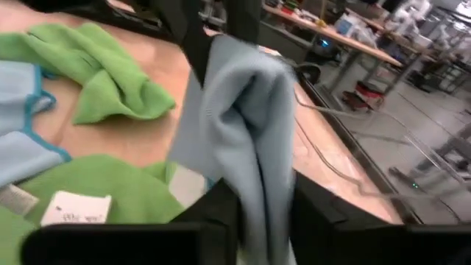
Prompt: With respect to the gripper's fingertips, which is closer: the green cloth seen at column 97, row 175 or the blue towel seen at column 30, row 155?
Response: the green cloth

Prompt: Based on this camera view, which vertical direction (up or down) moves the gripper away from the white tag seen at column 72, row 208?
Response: up

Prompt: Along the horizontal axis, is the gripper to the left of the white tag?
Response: no

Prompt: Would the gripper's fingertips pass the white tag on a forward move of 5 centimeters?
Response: no

